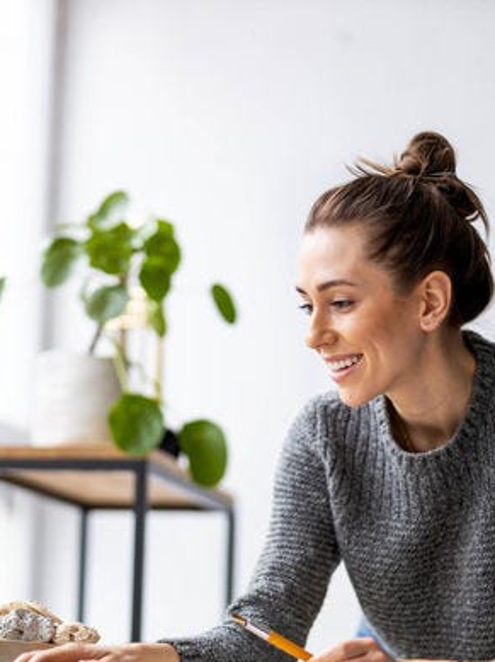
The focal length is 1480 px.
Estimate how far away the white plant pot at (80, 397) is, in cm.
275.2
